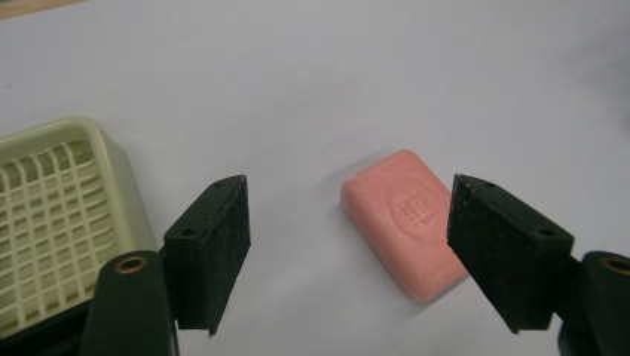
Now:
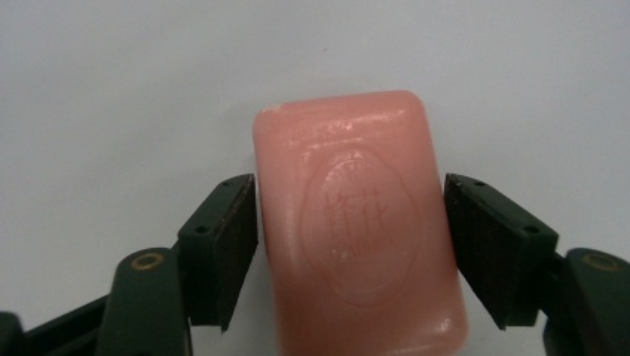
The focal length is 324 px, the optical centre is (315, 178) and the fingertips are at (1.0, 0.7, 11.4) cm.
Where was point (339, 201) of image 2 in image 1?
[405, 203]
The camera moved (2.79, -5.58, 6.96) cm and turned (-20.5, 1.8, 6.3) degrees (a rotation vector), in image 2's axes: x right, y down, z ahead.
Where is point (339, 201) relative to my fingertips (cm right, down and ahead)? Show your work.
Same point in image 1: (405, 203)
Lens distortion: small
Corrected for the turn = (405, 203) rotated by (20.5, -1.8, -6.3) degrees = (393, 75)
Parallax in y = 75 - 201 = -126 px
Pixels from centre = 75 - 178 = -103 px
Depth = (focal length * move down - pixels from centre * move ahead) / parallax = (324 * (-5.58) - (-103) * 6.96) / (-126) = (-1807.92 - (-716.88)) / (-126) = -1091.04 / (-126) = 8.7 cm
Right of the camera = (x - centre x) * depth / focal length = (339 - 315) * 8.7 / 324 = 0.6 cm
Down from the camera = (y - centre y) * depth / focal length = (201 - 178) * 8.7 / 324 = 0.6 cm
From the fingertips = (right, down, depth) - fingertips = (0.6, 0.6, 8.7) - (1.0, 0.7, 11.4) = (-0.4, -0.1, -2.7) cm
Would the fingertips close on that exact spot? maybe
